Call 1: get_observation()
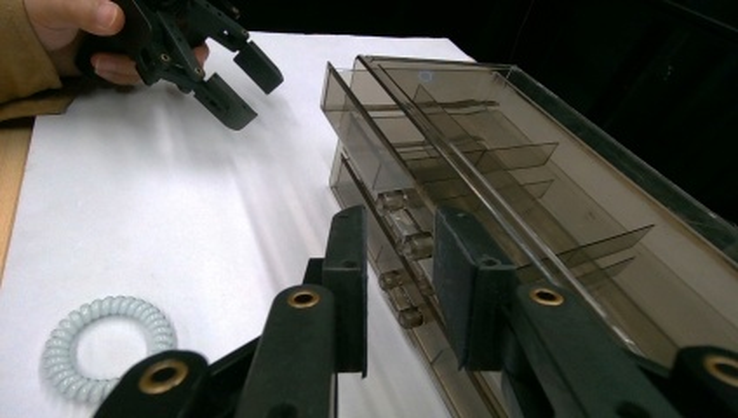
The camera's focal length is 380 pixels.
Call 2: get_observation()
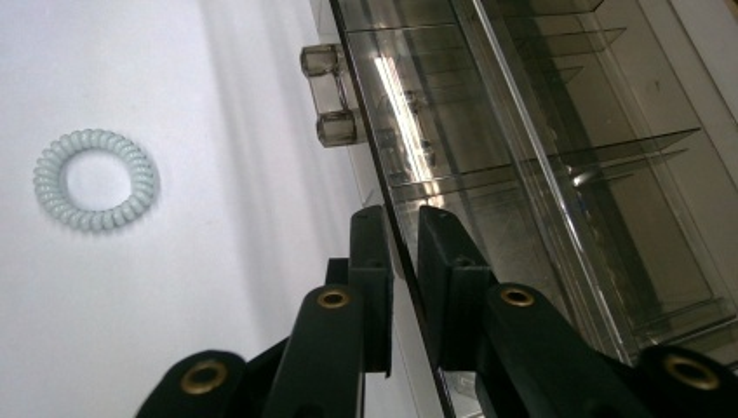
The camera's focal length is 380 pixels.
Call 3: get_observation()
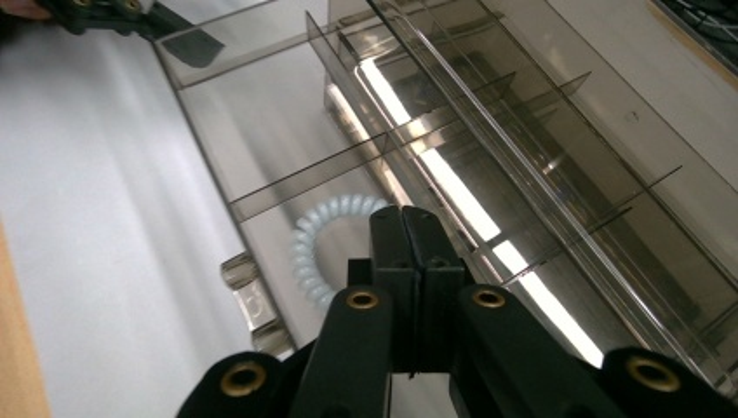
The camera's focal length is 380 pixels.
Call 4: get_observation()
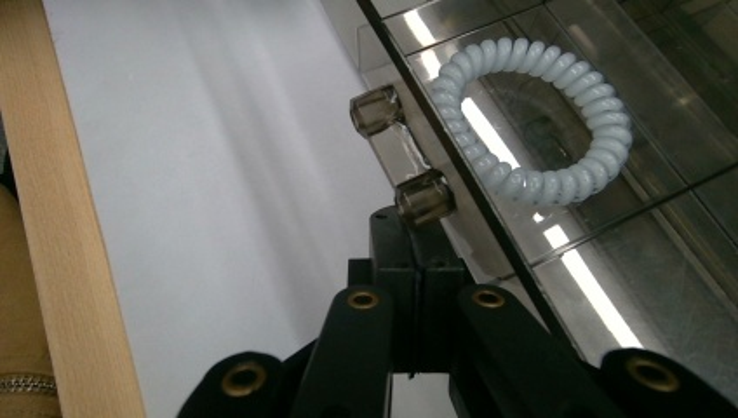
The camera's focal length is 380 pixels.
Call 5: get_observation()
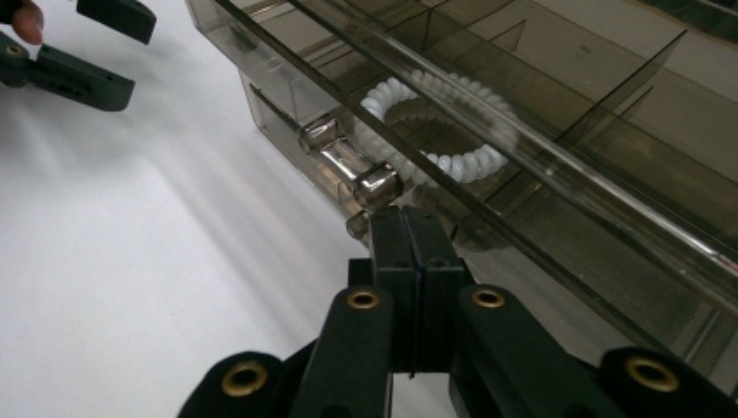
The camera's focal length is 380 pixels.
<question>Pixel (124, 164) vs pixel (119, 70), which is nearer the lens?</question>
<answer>pixel (124, 164)</answer>
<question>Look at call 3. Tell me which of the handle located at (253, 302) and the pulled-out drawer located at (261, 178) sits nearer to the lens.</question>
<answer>the handle</answer>
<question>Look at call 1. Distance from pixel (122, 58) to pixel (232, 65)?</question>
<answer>approximately 4.9 inches</answer>
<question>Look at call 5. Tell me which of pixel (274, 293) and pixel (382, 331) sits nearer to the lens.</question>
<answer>pixel (382, 331)</answer>
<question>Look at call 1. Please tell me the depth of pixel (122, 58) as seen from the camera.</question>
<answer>approximately 10.8 inches</answer>
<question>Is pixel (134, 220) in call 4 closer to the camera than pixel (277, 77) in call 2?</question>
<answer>yep</answer>
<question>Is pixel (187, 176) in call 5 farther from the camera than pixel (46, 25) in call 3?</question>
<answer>nope</answer>
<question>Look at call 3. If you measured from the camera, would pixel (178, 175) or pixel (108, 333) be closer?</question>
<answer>pixel (108, 333)</answer>
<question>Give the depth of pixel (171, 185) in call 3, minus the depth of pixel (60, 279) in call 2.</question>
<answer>1.9 inches</answer>
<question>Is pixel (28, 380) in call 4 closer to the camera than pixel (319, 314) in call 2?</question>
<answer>nope</answer>
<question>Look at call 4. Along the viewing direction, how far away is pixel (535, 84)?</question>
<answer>approximately 6.5 inches</answer>
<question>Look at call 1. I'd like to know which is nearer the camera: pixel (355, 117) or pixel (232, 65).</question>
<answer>pixel (355, 117)</answer>
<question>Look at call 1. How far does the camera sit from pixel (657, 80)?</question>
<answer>approximately 45.6 inches</answer>
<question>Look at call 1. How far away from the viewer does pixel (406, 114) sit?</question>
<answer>approximately 7.5 inches</answer>
